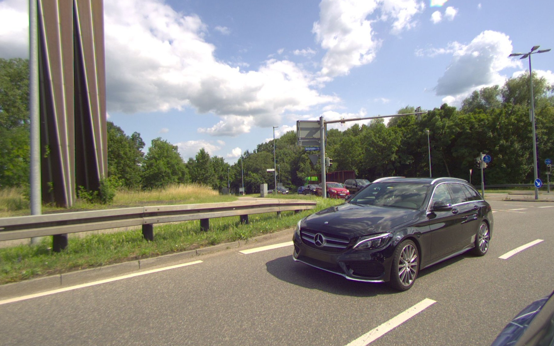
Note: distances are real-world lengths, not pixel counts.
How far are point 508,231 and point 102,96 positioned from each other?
63.8ft

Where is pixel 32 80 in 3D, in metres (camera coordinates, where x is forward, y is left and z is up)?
(5.59, 4.52, 1.65)

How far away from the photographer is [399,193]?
6.22 meters

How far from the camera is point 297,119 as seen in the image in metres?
20.6

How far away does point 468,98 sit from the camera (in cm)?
5997

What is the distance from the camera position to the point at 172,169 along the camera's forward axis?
223 ft

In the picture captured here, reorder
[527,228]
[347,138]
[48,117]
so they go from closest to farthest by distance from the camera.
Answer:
[527,228], [48,117], [347,138]

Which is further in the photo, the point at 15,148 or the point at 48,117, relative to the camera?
the point at 15,148

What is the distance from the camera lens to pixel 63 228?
453 cm

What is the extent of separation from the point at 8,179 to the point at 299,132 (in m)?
43.6

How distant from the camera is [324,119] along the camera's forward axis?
2069 centimetres

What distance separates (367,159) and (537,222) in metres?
44.5

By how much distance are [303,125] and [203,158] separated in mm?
62748

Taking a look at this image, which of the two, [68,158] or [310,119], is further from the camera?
[310,119]

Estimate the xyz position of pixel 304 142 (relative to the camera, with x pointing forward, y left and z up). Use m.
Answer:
(20.63, -1.92, 2.00)

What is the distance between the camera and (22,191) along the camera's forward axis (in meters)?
14.6

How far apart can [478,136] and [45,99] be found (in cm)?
4926

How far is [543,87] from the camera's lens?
52.5 metres

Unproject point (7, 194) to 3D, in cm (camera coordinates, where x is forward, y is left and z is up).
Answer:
(1944, 1731, -134)

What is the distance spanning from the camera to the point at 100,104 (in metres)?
17.0

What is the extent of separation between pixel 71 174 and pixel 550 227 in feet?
63.5

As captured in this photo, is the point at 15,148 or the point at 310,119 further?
the point at 15,148

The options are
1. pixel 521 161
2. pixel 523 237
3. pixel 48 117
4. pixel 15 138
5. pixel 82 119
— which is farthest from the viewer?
pixel 15 138
